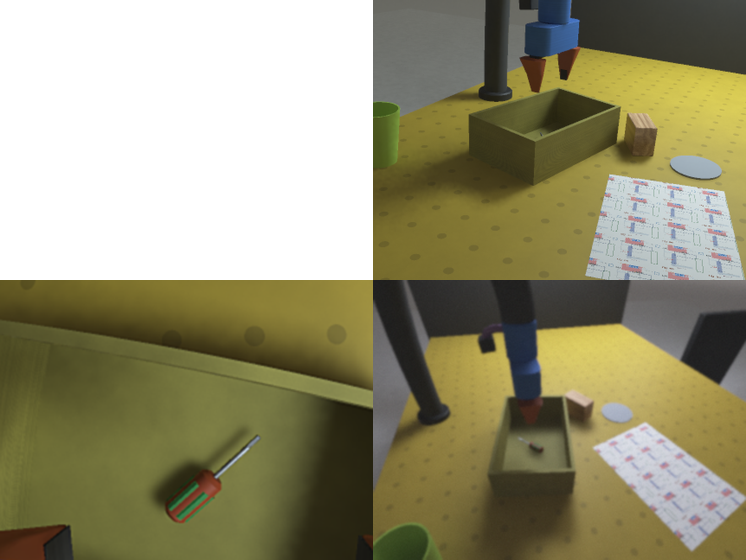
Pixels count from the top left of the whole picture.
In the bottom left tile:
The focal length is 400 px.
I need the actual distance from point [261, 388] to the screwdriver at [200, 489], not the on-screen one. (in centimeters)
7.6 centimeters

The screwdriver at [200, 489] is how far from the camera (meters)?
0.253 meters

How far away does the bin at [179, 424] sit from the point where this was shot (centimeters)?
27.0 centimeters

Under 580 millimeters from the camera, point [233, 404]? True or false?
true

